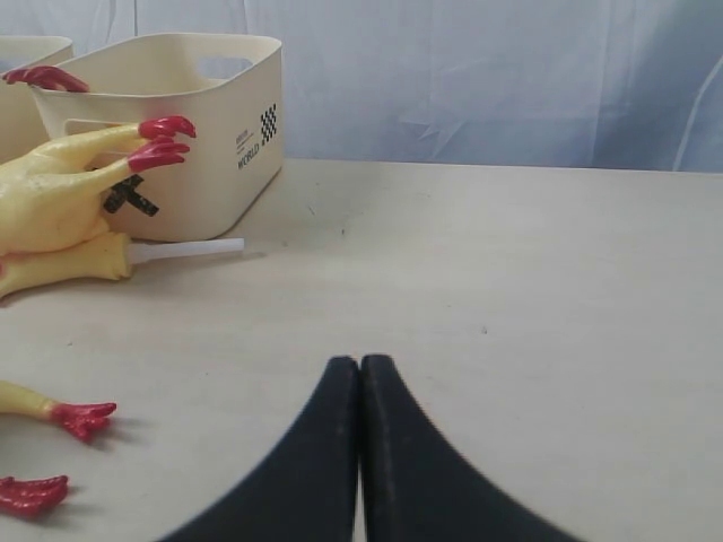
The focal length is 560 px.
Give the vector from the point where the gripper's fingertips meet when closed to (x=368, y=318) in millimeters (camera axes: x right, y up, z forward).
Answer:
(8, -23, 303)

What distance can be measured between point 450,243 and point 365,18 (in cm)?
35.5

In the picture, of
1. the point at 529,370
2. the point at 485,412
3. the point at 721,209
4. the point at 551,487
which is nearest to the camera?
the point at 551,487

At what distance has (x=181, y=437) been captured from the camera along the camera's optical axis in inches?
13.09

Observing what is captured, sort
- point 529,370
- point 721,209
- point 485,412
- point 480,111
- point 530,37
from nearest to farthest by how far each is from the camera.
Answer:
point 485,412, point 529,370, point 721,209, point 530,37, point 480,111

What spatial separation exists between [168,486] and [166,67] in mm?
506

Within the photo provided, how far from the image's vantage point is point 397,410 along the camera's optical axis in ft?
0.298

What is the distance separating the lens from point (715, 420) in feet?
1.109

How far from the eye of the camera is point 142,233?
51.4cm

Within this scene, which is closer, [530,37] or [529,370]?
[529,370]

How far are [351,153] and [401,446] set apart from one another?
2.459 feet

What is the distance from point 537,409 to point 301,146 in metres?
0.567

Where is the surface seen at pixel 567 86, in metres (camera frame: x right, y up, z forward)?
(0.267, 0.206, 0.720)

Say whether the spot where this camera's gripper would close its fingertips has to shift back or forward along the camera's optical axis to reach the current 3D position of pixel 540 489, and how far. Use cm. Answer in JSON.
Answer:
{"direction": "forward", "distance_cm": 18.0}

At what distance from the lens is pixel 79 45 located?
2.585 feet

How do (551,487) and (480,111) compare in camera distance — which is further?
(480,111)

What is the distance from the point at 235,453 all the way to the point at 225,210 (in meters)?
0.259

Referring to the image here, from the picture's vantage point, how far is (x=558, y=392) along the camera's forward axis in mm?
359

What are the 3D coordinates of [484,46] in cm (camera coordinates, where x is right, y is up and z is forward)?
(15.7, 25.3, 70.8)

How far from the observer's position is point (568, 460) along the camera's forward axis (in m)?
0.315

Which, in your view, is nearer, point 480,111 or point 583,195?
point 583,195

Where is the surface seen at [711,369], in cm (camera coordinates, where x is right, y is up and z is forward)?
(23.4, -8.2, 37.4)

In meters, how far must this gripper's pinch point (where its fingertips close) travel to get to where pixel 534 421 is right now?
0.254

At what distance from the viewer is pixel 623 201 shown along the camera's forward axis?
582mm

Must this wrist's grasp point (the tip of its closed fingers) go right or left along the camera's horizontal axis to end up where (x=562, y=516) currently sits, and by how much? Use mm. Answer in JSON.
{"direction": "right", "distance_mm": 104}

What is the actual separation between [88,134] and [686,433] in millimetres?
470

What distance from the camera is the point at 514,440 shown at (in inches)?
12.88
